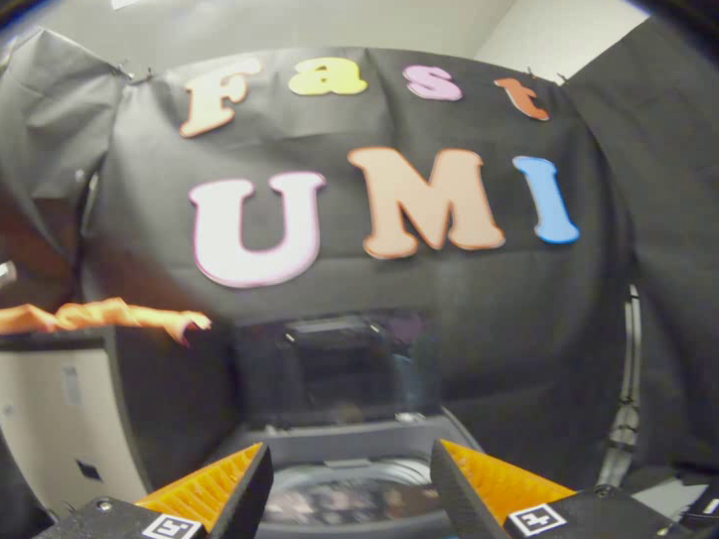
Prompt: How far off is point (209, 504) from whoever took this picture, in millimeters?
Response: 71

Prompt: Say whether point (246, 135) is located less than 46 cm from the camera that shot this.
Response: No.

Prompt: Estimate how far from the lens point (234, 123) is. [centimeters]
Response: 73

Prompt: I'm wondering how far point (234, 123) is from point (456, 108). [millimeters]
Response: 613

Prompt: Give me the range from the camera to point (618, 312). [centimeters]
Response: 73

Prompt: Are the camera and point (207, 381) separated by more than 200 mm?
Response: Yes.

